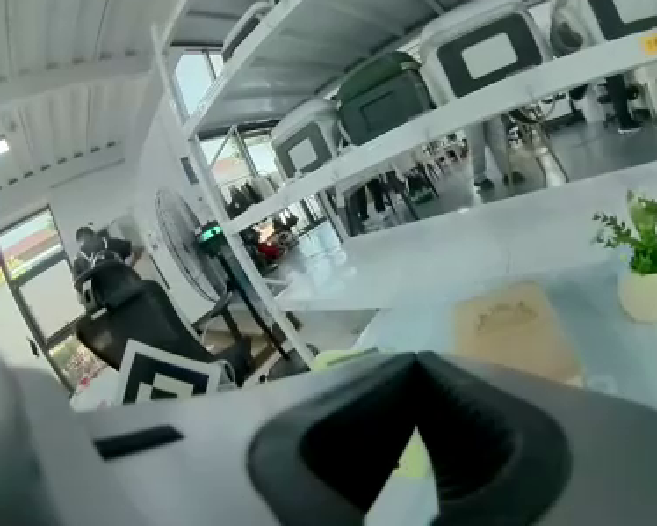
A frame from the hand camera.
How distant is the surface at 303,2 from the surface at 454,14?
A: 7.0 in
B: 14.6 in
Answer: B
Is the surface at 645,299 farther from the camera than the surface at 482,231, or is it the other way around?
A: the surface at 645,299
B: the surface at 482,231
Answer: B
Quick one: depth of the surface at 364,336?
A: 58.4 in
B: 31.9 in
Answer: A
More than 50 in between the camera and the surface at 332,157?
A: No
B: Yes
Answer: A
